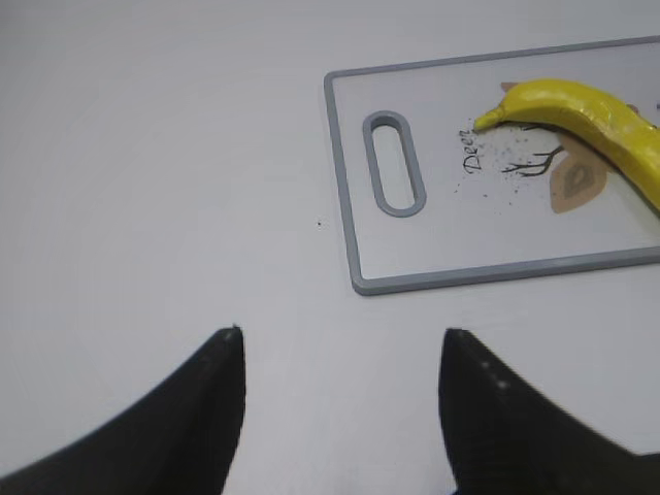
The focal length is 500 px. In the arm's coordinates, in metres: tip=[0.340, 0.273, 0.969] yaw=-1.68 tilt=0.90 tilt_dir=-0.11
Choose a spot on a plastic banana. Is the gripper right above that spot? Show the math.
Plastic banana: pixel (575, 107)
Spot straight below the gripper: (332, 471)
Error right in the picture ~ 0.189 m
Error up in the picture ~ 0.260 m
Picture right, in the arm's axes = (cos(yaw), sin(yaw)) = (cos(-1.68), sin(-1.68)) = (-0.109, -0.994)
Picture up, in the arm's axes = (-sin(yaw), cos(yaw)) = (0.994, -0.109)
Move = error right * picture right + error up * picture up = 0.189 * (-0.109, -0.994) + 0.260 * (0.994, -0.109) = (0.238, -0.216) m
Target = tip + move = (0.340, 0.273) + (0.238, -0.216) = (0.578, 0.057) m
Distance to move = sqrt(0.238**2 + (-0.216)**2) = 0.321 m
Lined up (within 0.02 m)? 0.321 >= 0.02, so no
